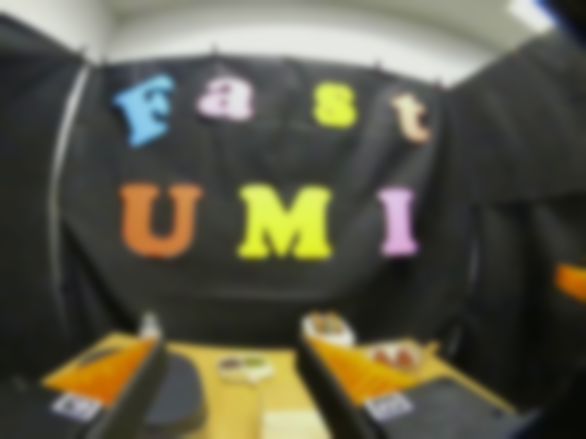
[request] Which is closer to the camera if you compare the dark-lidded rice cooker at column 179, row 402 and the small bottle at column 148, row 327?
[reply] That would be the dark-lidded rice cooker.
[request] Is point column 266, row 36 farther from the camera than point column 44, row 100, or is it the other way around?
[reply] Point column 266, row 36, I'd say.
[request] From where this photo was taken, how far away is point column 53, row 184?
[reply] Point column 53, row 184 sits about 0.739 metres away.
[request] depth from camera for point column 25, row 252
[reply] Somewhere near 0.580 metres.
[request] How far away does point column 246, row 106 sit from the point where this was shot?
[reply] Point column 246, row 106 sits about 0.948 metres away.
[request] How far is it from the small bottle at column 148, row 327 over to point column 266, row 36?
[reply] Just about 1.488 metres.
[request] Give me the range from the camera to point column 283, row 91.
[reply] I'd estimate 0.970 metres.
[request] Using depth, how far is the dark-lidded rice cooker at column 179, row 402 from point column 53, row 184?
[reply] Estimated: 1.007 metres.
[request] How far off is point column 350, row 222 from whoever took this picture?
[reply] That's 0.980 metres.
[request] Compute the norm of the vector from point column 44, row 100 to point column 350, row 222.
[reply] That's roughly 1.294 metres.
